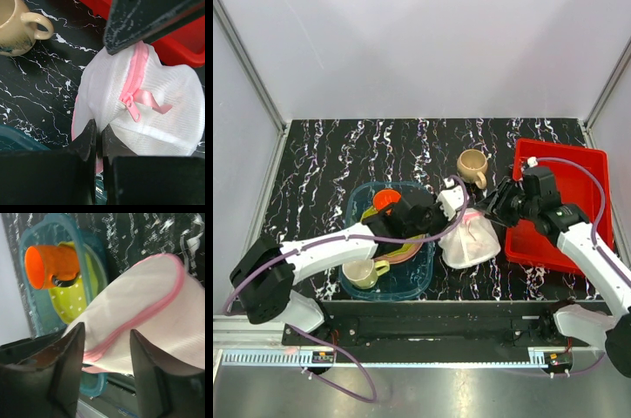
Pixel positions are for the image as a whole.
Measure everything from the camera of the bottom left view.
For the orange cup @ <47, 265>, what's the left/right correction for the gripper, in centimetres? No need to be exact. left 11 centimetres
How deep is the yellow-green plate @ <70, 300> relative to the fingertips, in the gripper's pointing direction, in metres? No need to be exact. 0.22 metres
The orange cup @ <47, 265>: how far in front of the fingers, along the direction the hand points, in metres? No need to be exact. 0.19 metres
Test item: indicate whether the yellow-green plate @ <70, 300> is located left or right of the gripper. left
